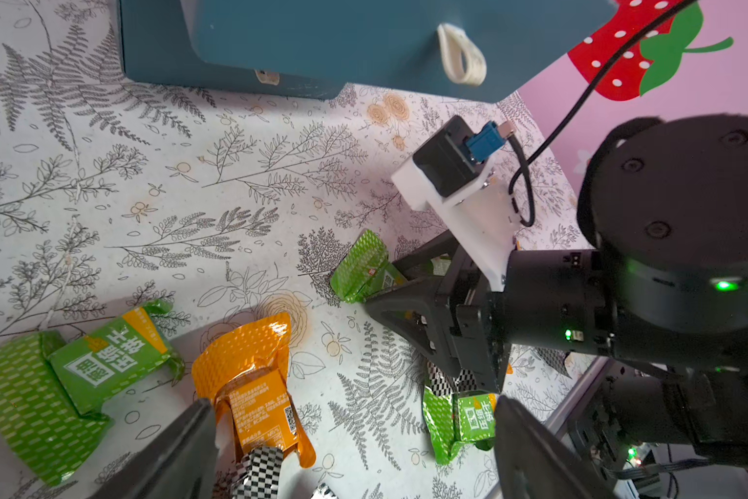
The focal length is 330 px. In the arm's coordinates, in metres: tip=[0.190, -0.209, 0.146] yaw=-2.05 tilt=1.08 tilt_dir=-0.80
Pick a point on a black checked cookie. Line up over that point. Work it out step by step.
Black checked cookie: pixel (259, 472)
Where the gripper would land: (255, 418)
Error right in the image ~ 0.004 m
Error up in the image ~ -0.023 m
Image right, in the arm's axes = (cos(yaw), sin(yaw)) = (cos(-2.05), sin(-2.05)) = (-0.461, -0.887)
Image up, in the arm's axes = (-sin(yaw), cos(yaw)) = (0.887, -0.461)
Move = error right * image right + error up * image up = 0.004 * (-0.461, -0.887) + (-0.023) * (0.887, -0.461) = (-0.022, 0.007) m
New position = tip + move = (0.190, -0.209) + (-0.022, 0.007) = (0.168, -0.202) m
Distance to move = sqrt((-0.022)**2 + 0.007**2) = 0.023 m
Lined up before moving (within 0.02 m)? 0.023 >= 0.02, so no
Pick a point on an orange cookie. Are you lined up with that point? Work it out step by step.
Orange cookie: pixel (254, 377)
Where the gripper would land: (255, 418)
Error right in the image ~ -0.003 m
Error up in the image ~ 0.020 m
Image right, in the arm's axes = (cos(yaw), sin(yaw)) = (cos(-2.05), sin(-2.05)) = (-0.461, -0.887)
Image up, in the arm's axes = (-sin(yaw), cos(yaw)) = (0.887, -0.461)
Move = error right * image right + error up * image up = -0.003 * (-0.461, -0.887) + 0.020 * (0.887, -0.461) = (0.019, -0.007) m
New position = tip + move = (0.190, -0.209) + (0.019, -0.007) = (0.209, -0.216) m
Distance to move = sqrt(0.019**2 + (-0.007)**2) = 0.02025 m
Lined up (within 0.02 m)? 0.02025 >= 0.02, so no
